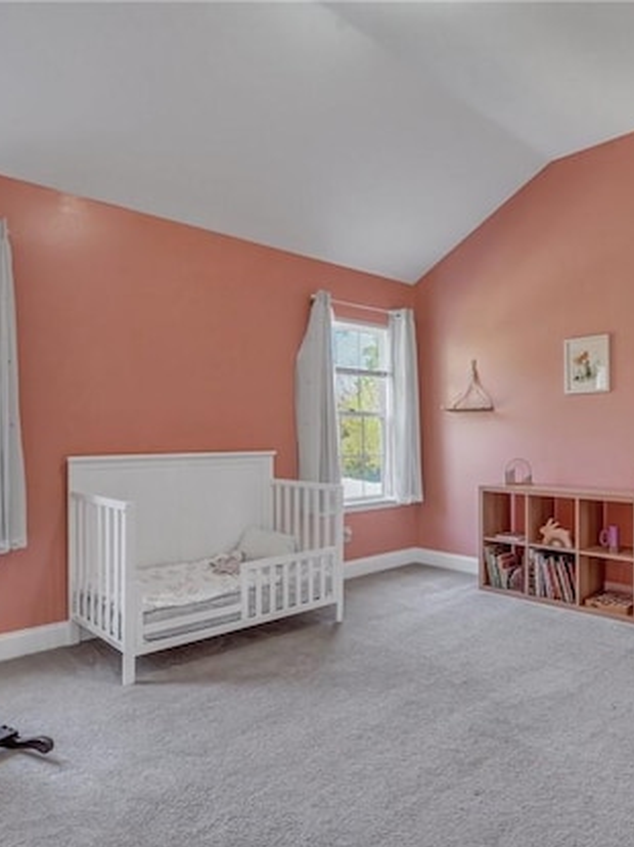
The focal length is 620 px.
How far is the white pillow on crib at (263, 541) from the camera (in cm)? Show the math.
Endpoints: (236, 548), (296, 541)
Real size ≈ 37.4 cm
Apparent size = √((296 − 236)² + (548 − 541)²) = 60 px
Depth = focal length × real size ÷ apparent size = 620 × 37.4 ÷ 60 = 386.5 cm
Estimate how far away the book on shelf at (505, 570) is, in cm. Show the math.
Endpoints: (503, 544), (503, 590)
Real size ≈ 32.5 cm
Apparent size = 590 − 544 = 46 px
Depth = focal length × real size ÷ apparent size = 620 × 32.5 ÷ 46 = 438.0 cm
